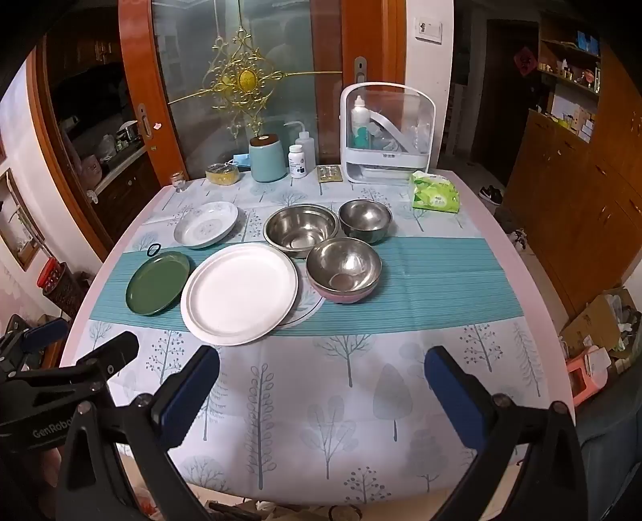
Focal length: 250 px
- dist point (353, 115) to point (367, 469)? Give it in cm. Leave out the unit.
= 73.0
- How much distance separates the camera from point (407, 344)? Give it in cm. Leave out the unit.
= 35.6
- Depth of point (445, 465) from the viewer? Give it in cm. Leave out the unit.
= 22.6
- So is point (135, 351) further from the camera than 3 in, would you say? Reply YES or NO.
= YES
